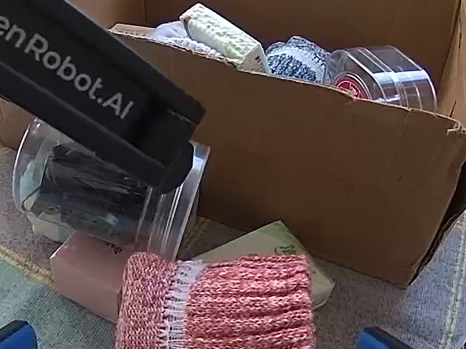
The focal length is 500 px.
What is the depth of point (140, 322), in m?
0.171
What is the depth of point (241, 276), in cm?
17.6
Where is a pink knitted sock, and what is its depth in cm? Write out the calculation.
Location: (213, 341)
Endpoints: (116, 338), (313, 338)
Span in pixels = 313 − 116 = 197 px
Physical span ≈ 7.0 cm
Distance = focal length × physical span / span in pixels = 500 × 7.0 / 197 = 17.8 cm
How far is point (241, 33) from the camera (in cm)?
29.6
